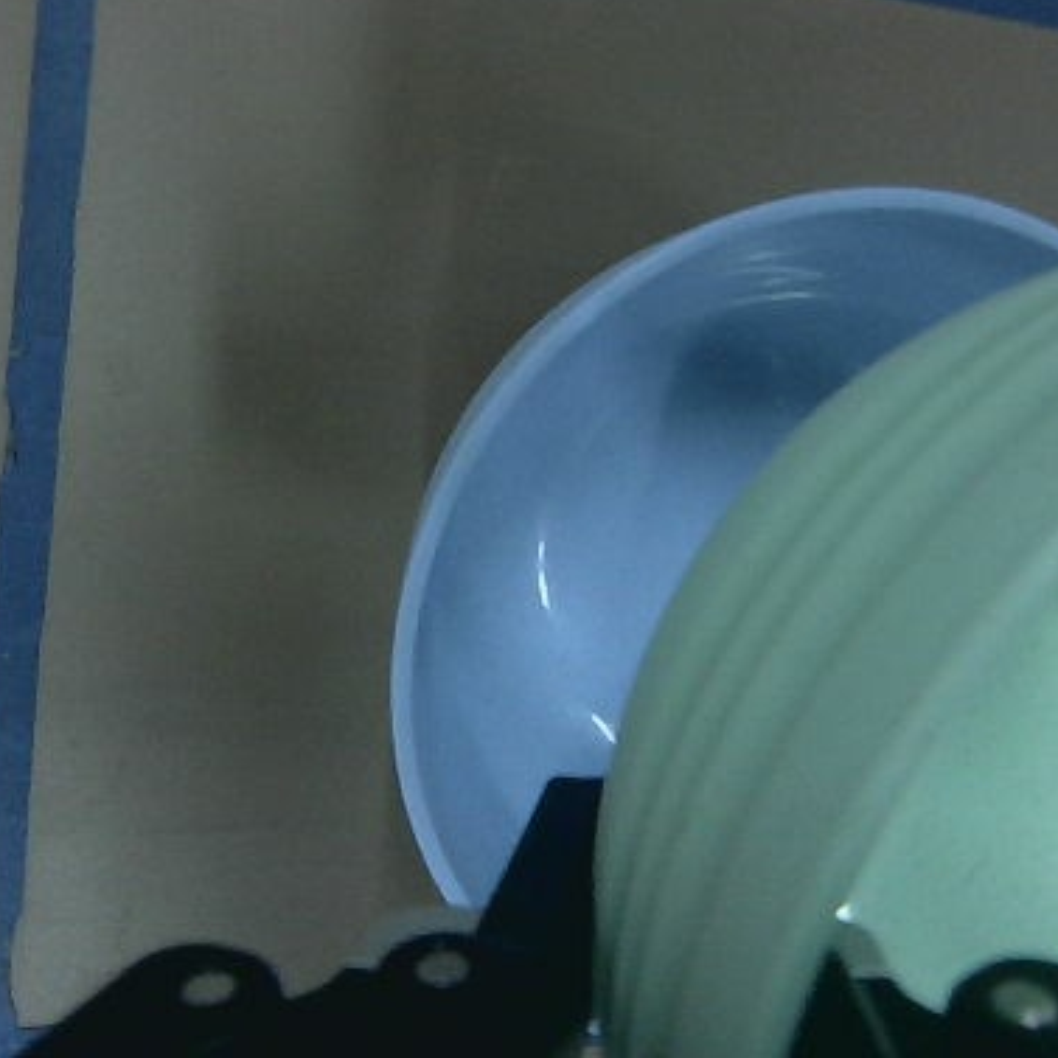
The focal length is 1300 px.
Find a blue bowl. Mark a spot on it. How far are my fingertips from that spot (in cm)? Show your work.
Where the fingertips would meet: at (610, 856), depth ≈ 16.0 cm
Blue bowl: at (587, 551), depth ≈ 25.8 cm
Ahead = object depth - fingertip depth = 25.8 - 16.0 = 9.8 cm
Right of the fingertips ≈ 0.3 cm
Down from the fingertips ≈ -2.5 cm
Total distance = sqrt(ahead^2 + right^2 + down^2) = sqrt(9.8^2 + 0.3^2 + (-2.5)^2) = 10.1 cm
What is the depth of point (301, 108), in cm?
24.1
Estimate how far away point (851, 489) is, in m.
0.12
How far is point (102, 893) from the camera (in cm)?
26.3
